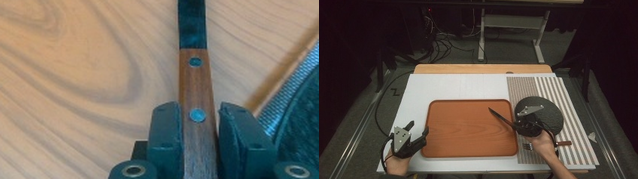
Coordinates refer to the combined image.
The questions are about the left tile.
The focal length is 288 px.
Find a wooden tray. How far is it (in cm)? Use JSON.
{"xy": [28, 81], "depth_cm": 15.4}
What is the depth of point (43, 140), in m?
0.143
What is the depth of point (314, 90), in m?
0.128
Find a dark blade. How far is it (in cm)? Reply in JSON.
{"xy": [192, 2], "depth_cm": 15.6}
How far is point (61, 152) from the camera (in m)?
0.141
